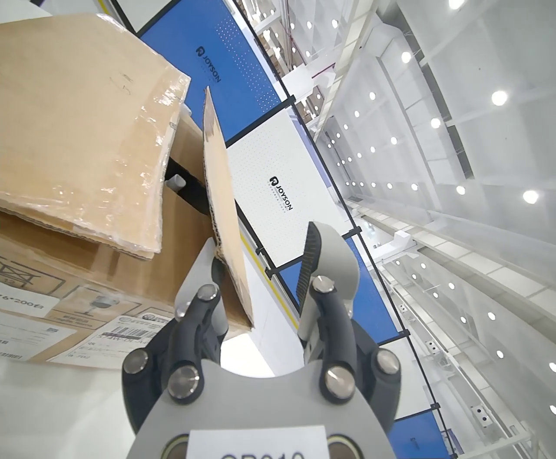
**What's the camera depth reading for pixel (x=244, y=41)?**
about 191 cm

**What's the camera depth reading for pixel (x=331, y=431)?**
about 5 cm

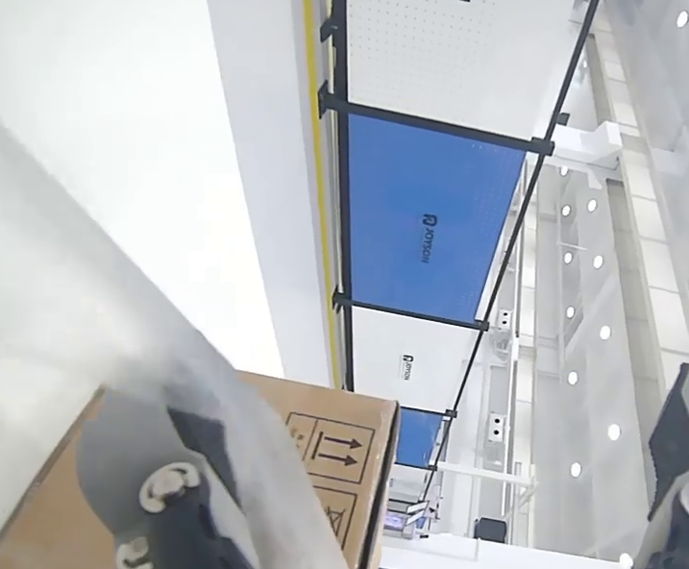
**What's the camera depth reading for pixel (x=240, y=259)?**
about 42 cm

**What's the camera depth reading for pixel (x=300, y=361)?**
about 298 cm

